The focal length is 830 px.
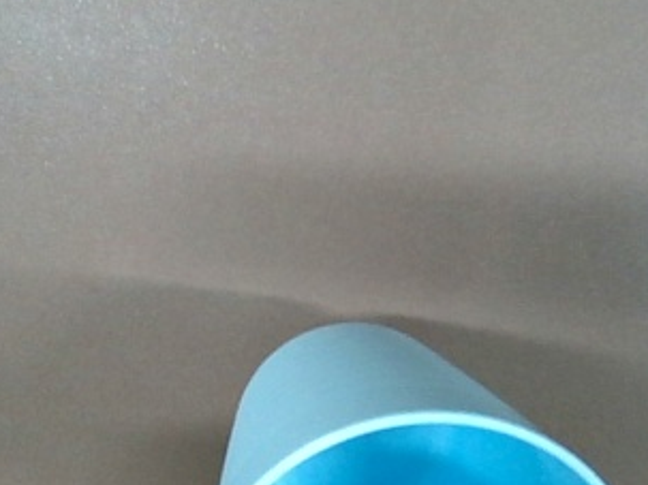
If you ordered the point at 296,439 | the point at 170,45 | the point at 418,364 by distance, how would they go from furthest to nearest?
1. the point at 170,45
2. the point at 418,364
3. the point at 296,439

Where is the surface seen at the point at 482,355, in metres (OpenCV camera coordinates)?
(0.044, 0.032, 0.236)

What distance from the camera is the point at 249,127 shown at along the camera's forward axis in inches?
8.88

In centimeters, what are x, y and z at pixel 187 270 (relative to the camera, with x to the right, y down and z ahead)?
(-3.9, 0.8, 23.1)

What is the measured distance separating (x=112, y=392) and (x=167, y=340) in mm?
23

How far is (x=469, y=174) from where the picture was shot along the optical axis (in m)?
0.229

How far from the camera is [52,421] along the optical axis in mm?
237

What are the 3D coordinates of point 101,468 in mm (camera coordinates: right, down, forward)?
(-66, 67, 239)

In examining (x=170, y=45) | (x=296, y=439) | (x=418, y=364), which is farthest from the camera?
(x=170, y=45)

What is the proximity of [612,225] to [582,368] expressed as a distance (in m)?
0.041

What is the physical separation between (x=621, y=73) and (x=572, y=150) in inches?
0.92

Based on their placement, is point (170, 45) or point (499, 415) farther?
point (170, 45)

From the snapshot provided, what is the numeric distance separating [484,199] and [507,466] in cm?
7.5

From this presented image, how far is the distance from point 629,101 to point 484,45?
42mm

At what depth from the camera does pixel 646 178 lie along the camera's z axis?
23.0cm

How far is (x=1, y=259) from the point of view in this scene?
0.753 ft

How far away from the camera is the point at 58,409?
0.775ft

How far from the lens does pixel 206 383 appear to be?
0.774 ft

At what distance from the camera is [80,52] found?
22.2cm

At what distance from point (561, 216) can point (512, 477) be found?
79mm

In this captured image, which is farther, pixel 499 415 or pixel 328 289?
pixel 328 289

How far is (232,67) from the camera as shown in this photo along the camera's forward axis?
0.732 feet

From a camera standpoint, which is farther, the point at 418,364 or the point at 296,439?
the point at 418,364
